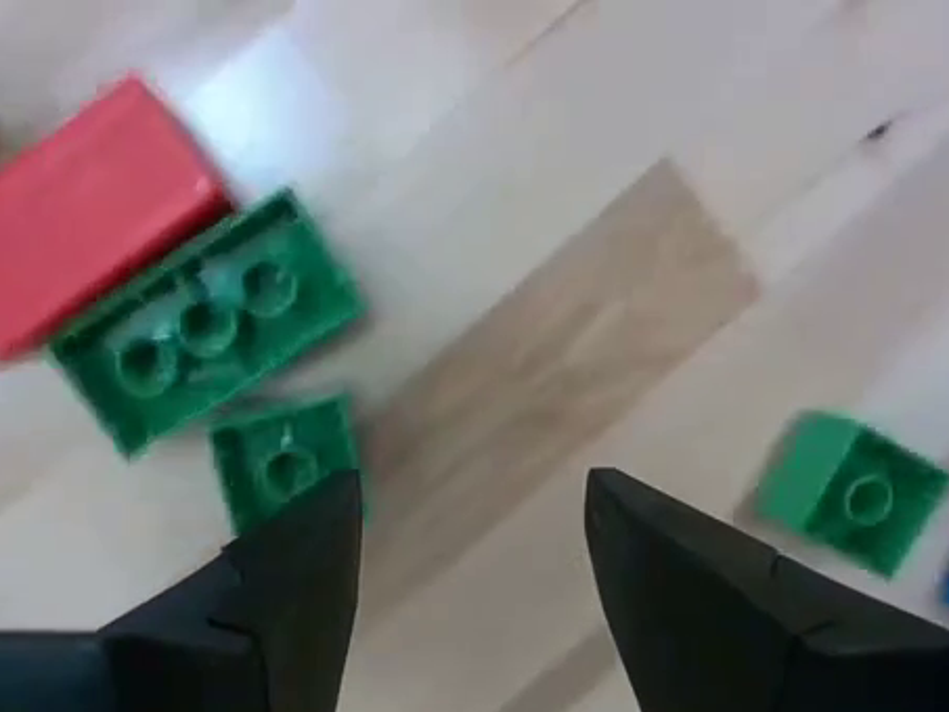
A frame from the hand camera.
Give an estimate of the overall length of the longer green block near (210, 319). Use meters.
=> 0.065 m
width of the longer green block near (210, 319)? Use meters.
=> 0.032 m
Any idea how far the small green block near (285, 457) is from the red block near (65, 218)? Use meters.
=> 0.071 m
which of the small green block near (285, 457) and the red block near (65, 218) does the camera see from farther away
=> the small green block
